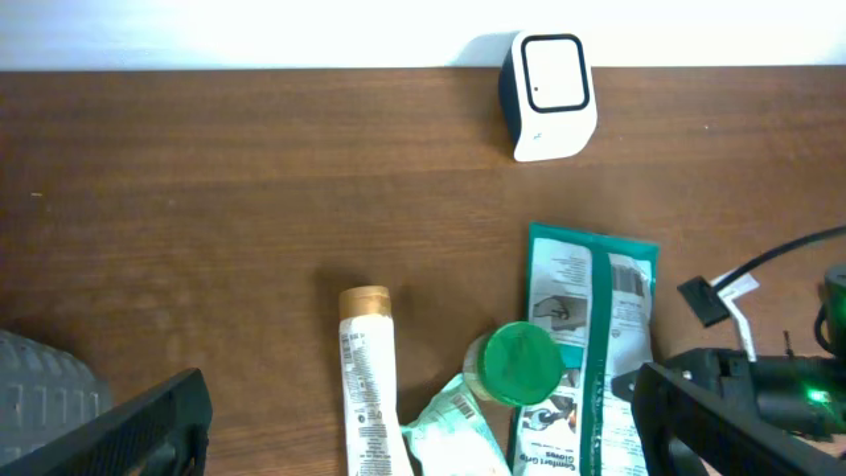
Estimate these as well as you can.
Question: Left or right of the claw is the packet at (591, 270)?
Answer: That's right.

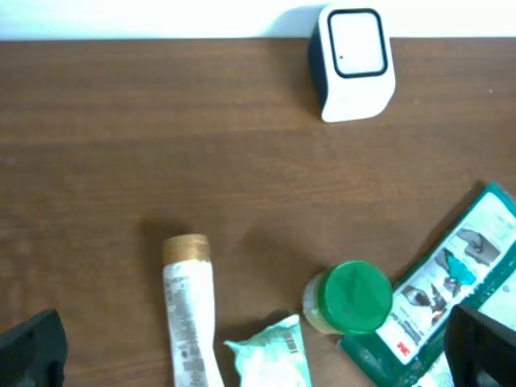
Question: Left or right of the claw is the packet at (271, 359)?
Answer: That's right.

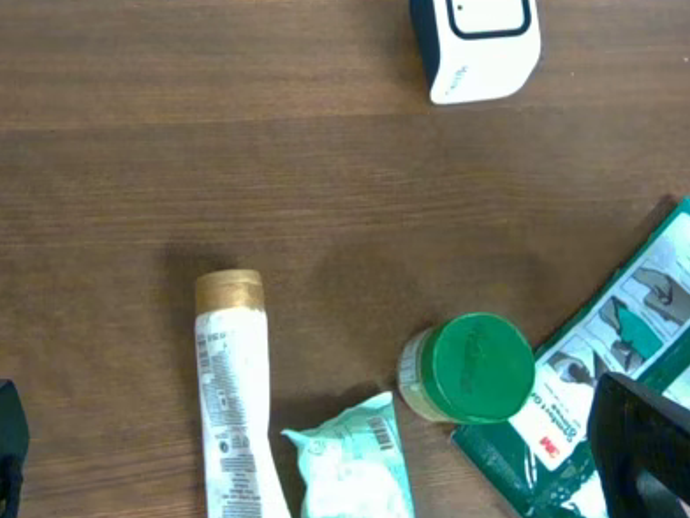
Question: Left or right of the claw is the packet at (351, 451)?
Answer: That's right.

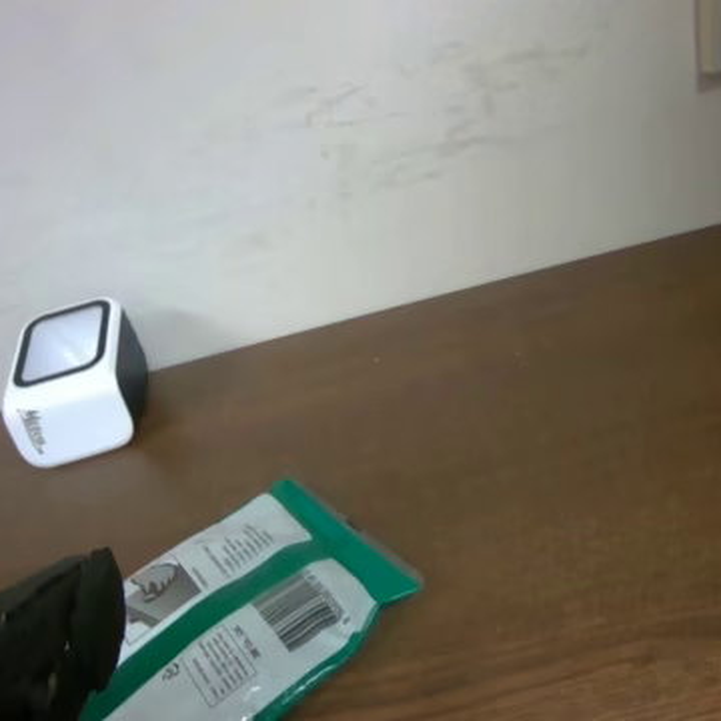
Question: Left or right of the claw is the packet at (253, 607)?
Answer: That's left.

